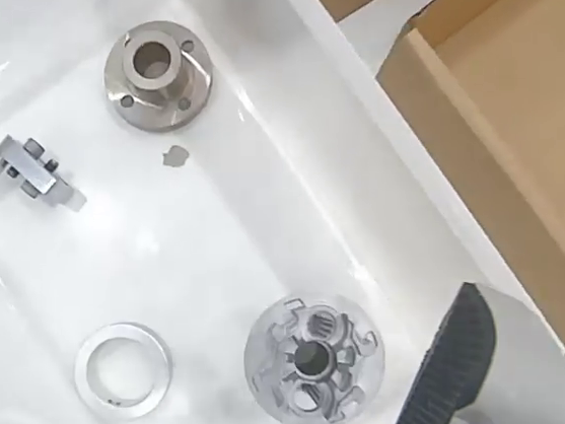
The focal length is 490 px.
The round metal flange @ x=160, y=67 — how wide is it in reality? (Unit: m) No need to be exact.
0.06 m
